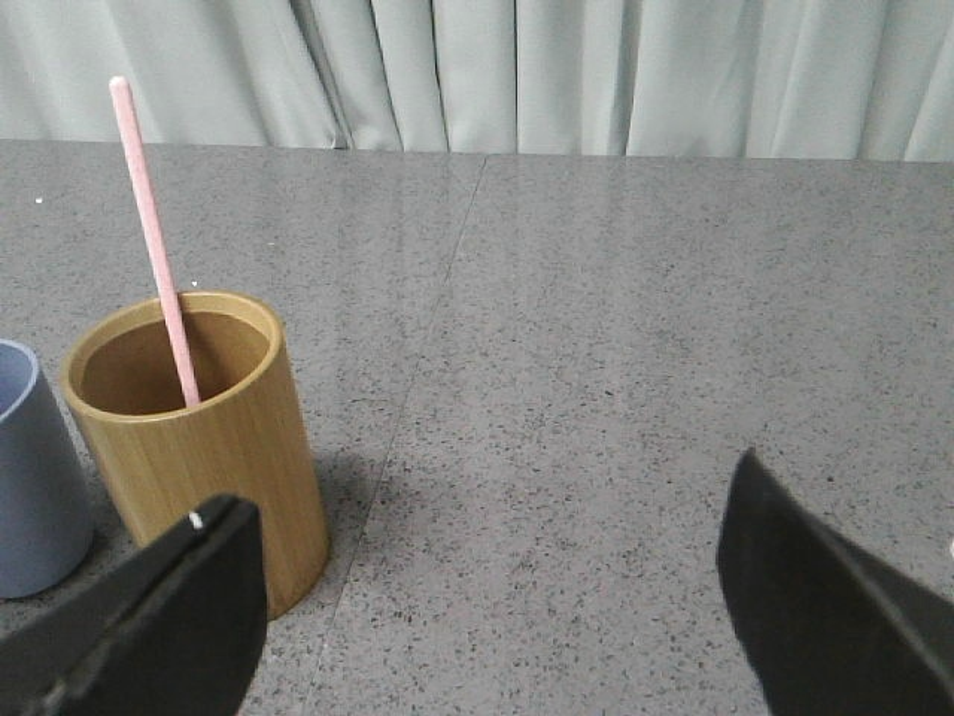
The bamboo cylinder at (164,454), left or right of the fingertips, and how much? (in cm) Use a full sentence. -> In the left-right direction, the bamboo cylinder at (164,454) is displaced from the claw by 11.3 centimetres left.
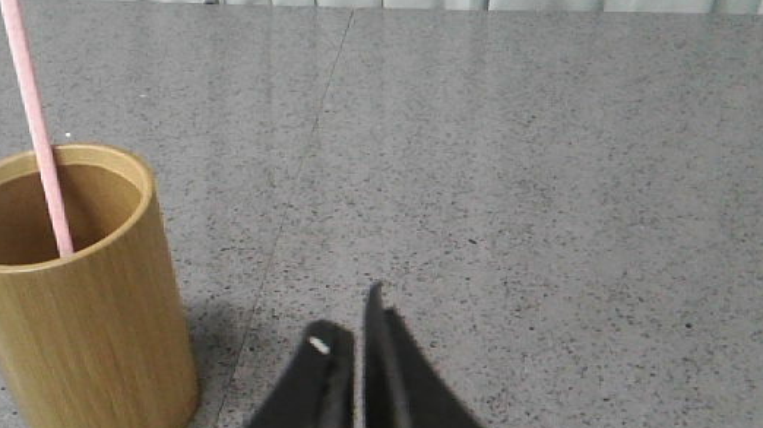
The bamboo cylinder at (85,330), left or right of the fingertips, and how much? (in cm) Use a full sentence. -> In the left-right direction, the bamboo cylinder at (85,330) is displaced from the claw by 10.2 centimetres left.
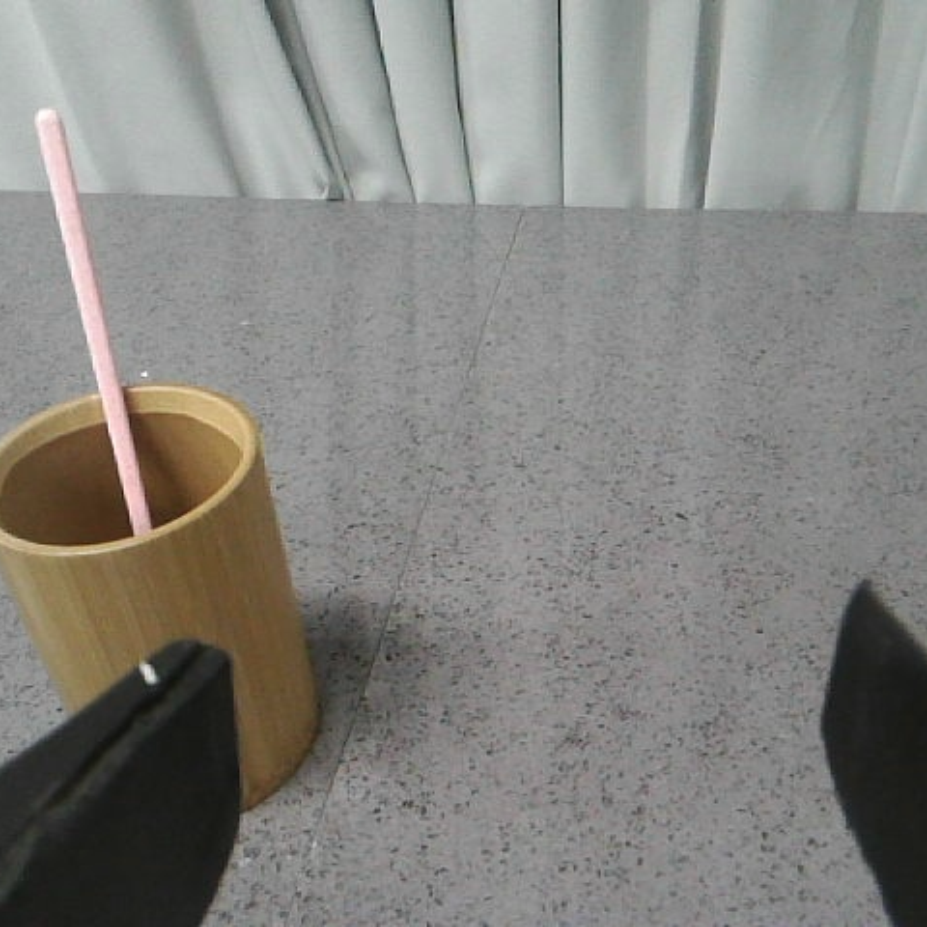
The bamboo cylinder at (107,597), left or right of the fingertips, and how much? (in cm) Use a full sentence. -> In the left-right direction, the bamboo cylinder at (107,597) is displaced from the claw by 11.3 centimetres left.
